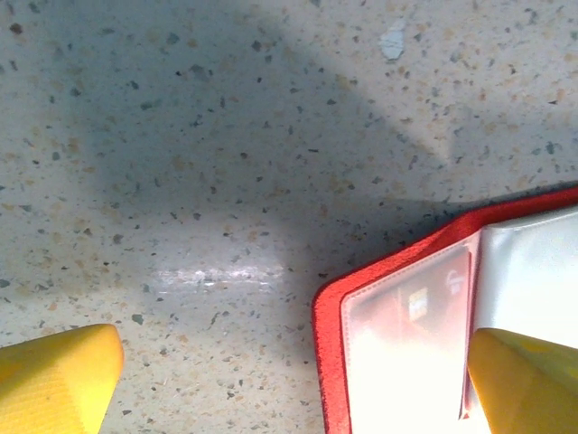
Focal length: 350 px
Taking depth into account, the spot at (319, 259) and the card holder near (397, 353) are 0.052 meters apart.
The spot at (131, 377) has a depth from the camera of 0.122 meters.
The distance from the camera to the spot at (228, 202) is 0.108 meters.
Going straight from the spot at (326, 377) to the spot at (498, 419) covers 0.058 meters.
